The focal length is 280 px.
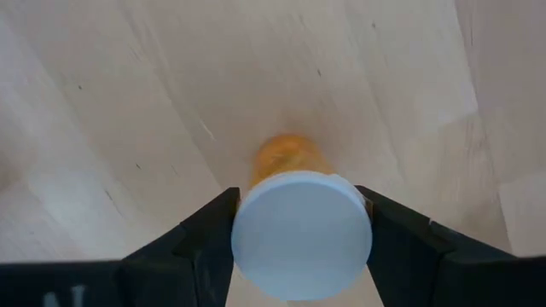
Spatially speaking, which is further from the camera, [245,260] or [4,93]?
[4,93]

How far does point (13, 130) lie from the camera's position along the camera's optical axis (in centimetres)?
14.1

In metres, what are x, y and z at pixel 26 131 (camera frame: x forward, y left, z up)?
(0.141, 0.129, 0.009)

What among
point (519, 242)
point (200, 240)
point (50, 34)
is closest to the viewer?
point (200, 240)

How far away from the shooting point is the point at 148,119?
140mm

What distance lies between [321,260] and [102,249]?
5.71 inches

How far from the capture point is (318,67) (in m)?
0.13

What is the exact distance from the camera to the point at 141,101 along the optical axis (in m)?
0.14

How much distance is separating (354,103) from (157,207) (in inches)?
4.80

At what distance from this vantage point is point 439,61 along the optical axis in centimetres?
13.3

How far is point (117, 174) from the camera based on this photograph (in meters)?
0.15

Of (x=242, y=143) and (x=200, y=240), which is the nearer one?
(x=200, y=240)

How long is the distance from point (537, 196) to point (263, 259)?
0.561 feet

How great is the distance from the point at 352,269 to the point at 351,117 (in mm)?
80

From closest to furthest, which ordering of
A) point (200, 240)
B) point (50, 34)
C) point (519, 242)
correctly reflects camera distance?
point (200, 240) < point (50, 34) < point (519, 242)

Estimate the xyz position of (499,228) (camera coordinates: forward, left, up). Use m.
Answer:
(0.162, -0.135, -0.048)

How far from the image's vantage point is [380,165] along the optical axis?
14.9cm

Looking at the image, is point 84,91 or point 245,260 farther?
point 84,91

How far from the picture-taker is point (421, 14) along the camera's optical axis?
12.6 cm

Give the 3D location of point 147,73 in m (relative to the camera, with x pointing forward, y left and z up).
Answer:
(0.133, 0.062, 0.037)

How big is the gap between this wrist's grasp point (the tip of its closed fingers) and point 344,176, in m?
0.05

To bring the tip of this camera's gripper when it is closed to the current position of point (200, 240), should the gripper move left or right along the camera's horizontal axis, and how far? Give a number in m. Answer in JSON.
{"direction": "left", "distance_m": 0.028}

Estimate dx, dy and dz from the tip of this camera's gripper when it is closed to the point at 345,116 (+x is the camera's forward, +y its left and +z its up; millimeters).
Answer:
(32, -26, 35)

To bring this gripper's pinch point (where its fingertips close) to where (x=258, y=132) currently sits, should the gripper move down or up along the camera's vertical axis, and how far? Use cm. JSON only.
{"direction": "up", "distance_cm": 2.7}

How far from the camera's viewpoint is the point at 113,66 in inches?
5.21

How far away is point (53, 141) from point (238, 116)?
99 mm

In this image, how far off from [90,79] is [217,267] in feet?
0.38
